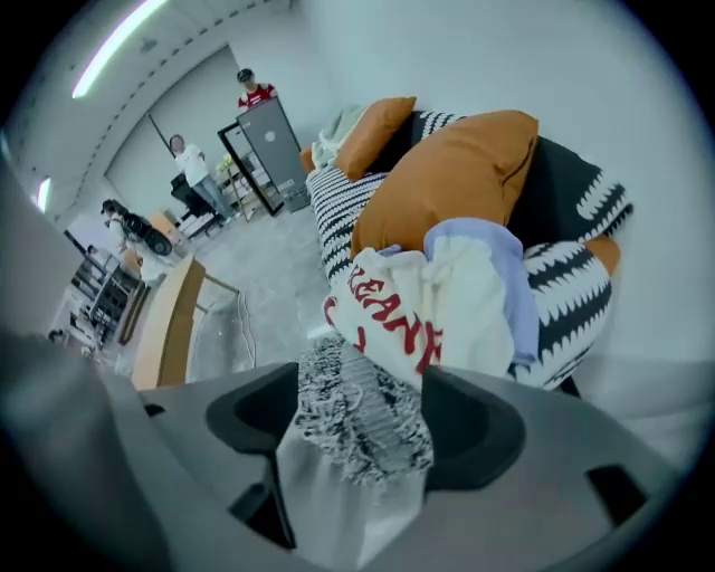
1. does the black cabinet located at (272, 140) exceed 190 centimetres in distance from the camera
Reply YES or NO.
NO
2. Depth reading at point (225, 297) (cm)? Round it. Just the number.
101
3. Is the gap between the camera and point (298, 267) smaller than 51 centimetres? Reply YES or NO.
NO
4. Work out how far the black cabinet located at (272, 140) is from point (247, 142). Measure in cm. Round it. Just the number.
24
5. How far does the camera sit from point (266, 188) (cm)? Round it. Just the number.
129
